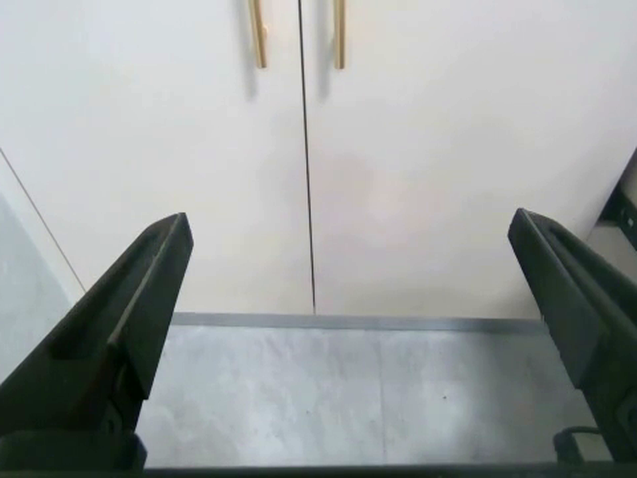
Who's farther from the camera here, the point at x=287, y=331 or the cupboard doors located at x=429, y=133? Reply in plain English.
Of the point at x=287, y=331 and the cupboard doors located at x=429, y=133, the camera is farther from the point at x=287, y=331.
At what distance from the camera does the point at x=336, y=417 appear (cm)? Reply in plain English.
The camera is separated from the point at x=336, y=417 by 71.2 cm.
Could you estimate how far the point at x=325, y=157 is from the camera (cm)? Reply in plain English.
From the viewpoint of this photo, the point at x=325, y=157 is 53.9 cm away.
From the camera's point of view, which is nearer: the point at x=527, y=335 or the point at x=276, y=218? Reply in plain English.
Comparing the point at x=527, y=335 with the point at x=276, y=218, the nearer to the camera is the point at x=276, y=218.
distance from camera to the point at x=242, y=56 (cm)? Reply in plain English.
The camera sees the point at x=242, y=56 at a depth of 46.0 cm.
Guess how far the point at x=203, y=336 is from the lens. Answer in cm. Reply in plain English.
The z-distance from the camera to the point at x=203, y=336 is 82.9 cm.
